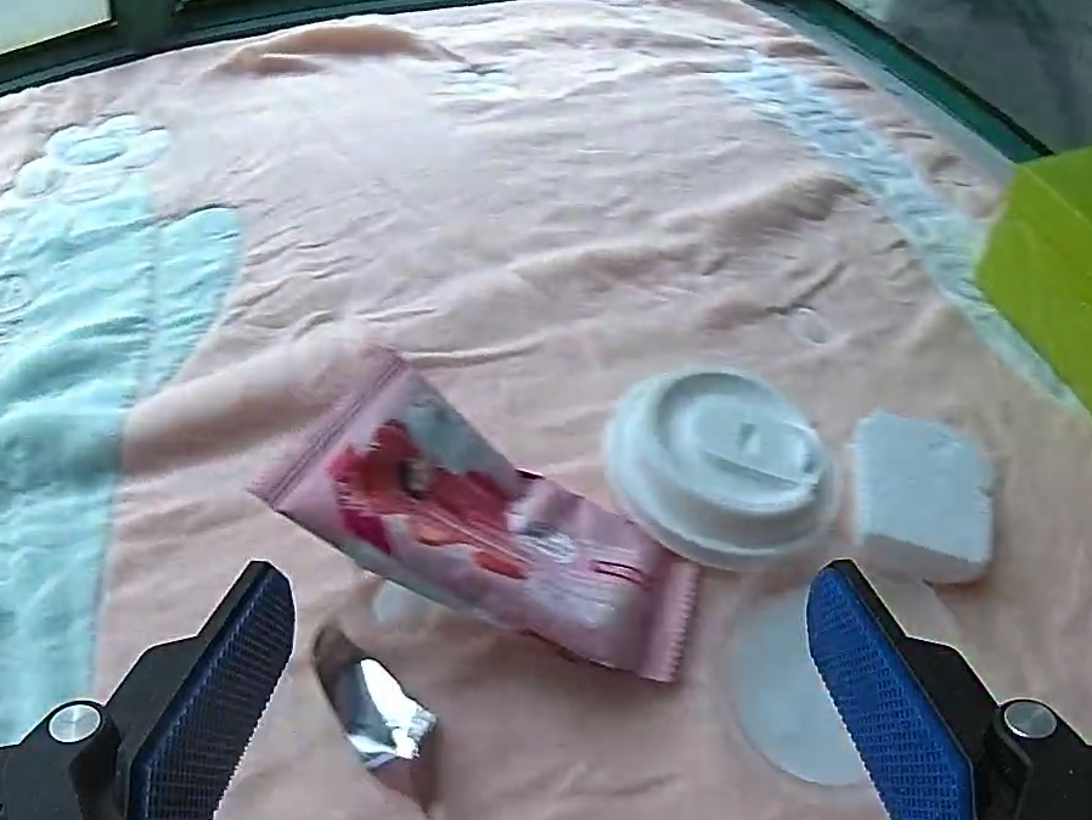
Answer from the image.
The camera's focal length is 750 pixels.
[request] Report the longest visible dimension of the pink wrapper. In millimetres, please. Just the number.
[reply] 135
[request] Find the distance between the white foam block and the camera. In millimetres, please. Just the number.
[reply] 260
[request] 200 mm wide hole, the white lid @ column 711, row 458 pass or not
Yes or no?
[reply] Yes
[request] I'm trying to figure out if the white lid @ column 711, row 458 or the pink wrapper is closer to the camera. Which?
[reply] pink wrapper
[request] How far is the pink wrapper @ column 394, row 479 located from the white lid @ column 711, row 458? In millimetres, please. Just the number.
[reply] 112
